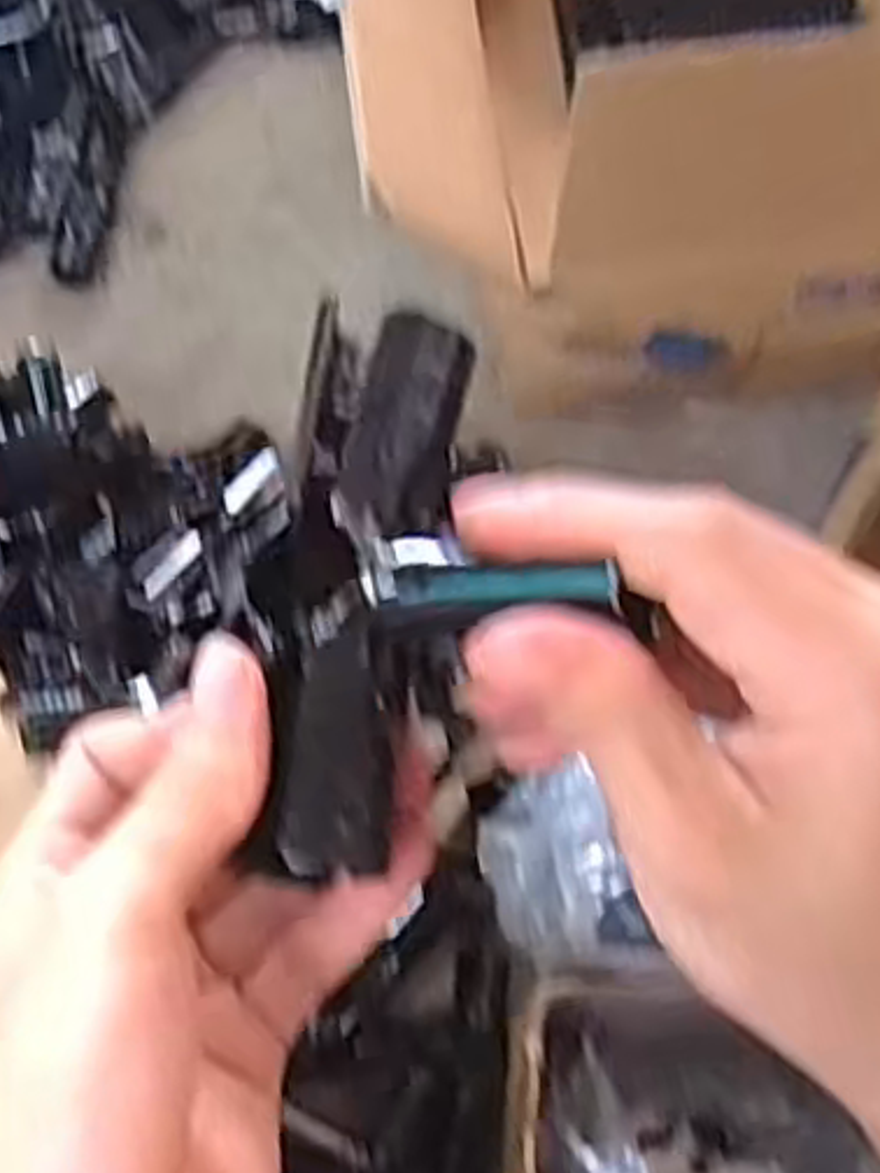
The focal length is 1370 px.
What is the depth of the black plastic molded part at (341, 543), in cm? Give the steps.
Edge pixels: (405, 306), (305, 886)
Physical size ≈ 12.4 cm
Apparent size = √((405 − 305)² + (886 − 306)²) = 589 px
Distance from the camera = focal length × physical size / apparent size = 1370 × 12.4 / 589 = 28.8 cm
